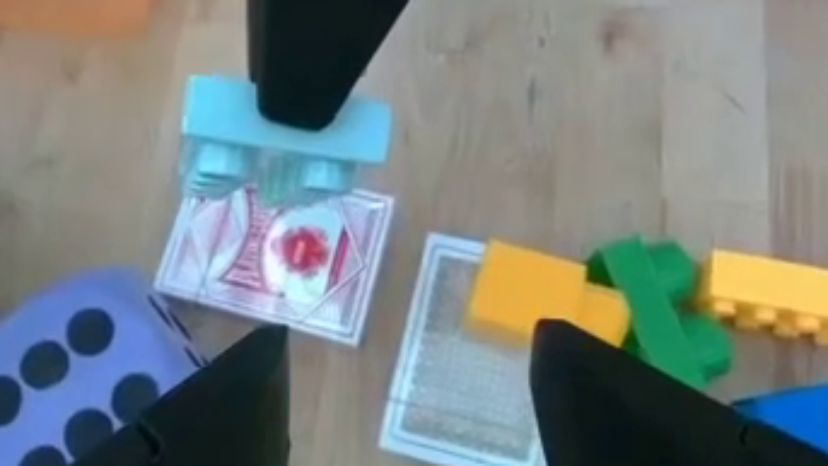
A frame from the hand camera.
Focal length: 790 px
Which side of the purple die near <51, 389>, right or left as the camera sees it, would you poke so that it slides closer to the picture card near <276, 252>? Answer: left
If the picture card near <276, 252> were pushed directly away from the purple die near <51, 389>, would it move to the right or left in the image? Answer: right
